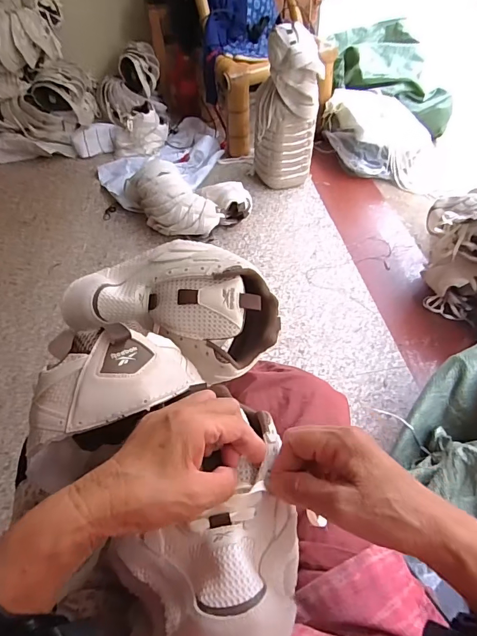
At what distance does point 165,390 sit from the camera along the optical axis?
13.28 inches

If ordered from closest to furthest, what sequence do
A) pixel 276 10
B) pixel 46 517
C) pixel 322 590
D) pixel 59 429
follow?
1. pixel 46 517
2. pixel 59 429
3. pixel 322 590
4. pixel 276 10

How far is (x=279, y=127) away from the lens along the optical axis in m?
1.292

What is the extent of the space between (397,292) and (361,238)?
245 mm

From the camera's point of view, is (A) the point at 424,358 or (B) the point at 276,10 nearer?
(A) the point at 424,358

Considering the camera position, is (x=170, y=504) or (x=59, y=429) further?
(x=59, y=429)

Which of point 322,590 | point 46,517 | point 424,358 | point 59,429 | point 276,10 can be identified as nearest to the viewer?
point 46,517

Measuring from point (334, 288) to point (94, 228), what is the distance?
2.622 feet

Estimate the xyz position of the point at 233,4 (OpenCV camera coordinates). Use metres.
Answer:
(-0.020, -1.151, 1.498)

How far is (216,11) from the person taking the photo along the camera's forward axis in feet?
4.853

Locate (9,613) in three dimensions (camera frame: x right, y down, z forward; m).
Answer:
(-0.123, 0.159, 0.219)

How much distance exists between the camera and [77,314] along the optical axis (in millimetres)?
393

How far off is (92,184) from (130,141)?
24.9 cm

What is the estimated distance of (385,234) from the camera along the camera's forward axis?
4.285 feet

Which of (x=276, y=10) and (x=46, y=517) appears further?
(x=276, y=10)

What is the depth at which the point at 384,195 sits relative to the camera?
1.455 m

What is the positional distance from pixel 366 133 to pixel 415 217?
13.33 inches

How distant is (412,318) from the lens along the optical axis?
108.0 centimetres

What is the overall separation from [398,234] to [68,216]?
1100mm

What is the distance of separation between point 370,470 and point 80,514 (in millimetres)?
180

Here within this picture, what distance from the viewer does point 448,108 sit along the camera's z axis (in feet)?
5.481

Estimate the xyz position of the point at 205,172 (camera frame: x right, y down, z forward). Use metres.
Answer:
(-0.121, -0.539, 1.508)

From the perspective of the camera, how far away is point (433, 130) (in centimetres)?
173.0
